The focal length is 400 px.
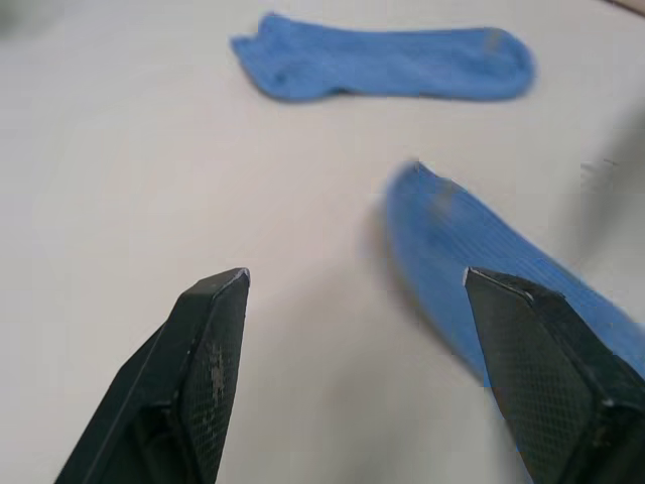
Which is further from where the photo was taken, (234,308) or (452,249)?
(452,249)

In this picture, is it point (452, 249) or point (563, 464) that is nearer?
point (563, 464)

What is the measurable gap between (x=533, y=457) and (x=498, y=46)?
0.303 m

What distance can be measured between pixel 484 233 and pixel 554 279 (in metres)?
0.038

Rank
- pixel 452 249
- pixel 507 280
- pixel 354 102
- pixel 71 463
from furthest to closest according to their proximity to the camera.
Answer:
pixel 354 102 > pixel 452 249 > pixel 507 280 > pixel 71 463

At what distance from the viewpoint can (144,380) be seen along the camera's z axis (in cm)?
6.0

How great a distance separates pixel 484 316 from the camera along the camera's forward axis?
0.299 ft

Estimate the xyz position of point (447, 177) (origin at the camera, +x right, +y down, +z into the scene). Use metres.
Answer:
(0.070, -0.035, 0.221)

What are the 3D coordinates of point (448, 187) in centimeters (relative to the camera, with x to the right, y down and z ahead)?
(6.6, -2.8, 20.6)

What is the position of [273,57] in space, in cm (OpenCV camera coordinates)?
(-3.4, -12.7, 27.4)

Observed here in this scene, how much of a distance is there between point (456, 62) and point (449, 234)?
16.1 centimetres

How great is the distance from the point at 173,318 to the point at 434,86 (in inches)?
10.02

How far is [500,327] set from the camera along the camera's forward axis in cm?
8.3

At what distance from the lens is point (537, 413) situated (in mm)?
68

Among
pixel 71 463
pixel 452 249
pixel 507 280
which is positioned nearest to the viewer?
pixel 71 463

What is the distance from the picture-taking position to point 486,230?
193 mm

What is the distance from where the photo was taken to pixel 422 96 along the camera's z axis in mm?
271

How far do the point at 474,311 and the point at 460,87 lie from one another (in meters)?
0.220

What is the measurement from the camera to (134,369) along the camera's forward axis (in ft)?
0.203

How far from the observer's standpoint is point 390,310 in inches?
6.75

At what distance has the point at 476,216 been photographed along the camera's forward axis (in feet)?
0.645

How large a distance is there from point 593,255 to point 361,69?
0.602 ft
